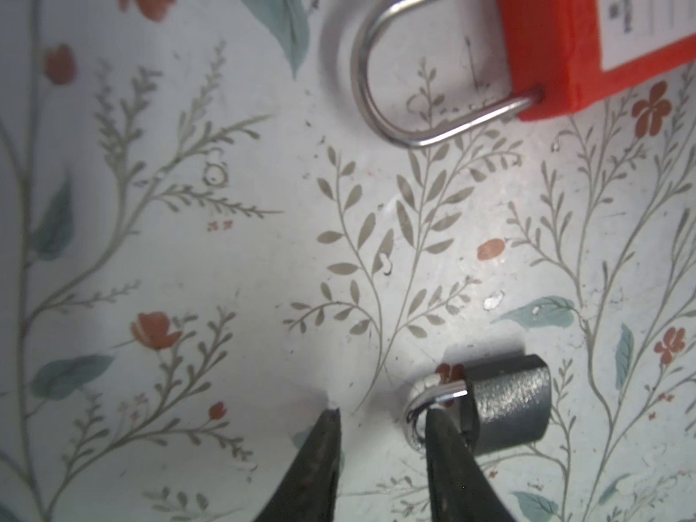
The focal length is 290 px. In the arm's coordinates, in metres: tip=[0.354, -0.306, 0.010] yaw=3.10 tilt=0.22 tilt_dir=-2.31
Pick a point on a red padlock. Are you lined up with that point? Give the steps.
Red padlock: at (583, 48)
Going straight down, the gripper lands at: (376, 404)
Offset right in the image ≈ 0.043 m
Offset up in the image ≈ 0.098 m
Image right, in the arm's axes = (cos(yaw), sin(yaw)) = (cos(3.10), sin(3.10)) = (-0.999, 0.042)
Image up, in the arm's axes = (-sin(yaw), cos(yaw)) = (-0.042, -0.999)
Move = offset right * image right + offset up * image up = 0.043 * (-0.999, 0.042) + 0.098 * (-0.042, -0.999) = (-0.047, -0.096) m
Target = tip + move = (0.354, -0.306) + (-0.047, -0.096) = (0.307, -0.402) m
Distance to move = sqrt((-0.047)^2 + (-0.096)^2) = 0.107 m
Lined up (within 0.02 m)? 0.107 >= 0.02, so no
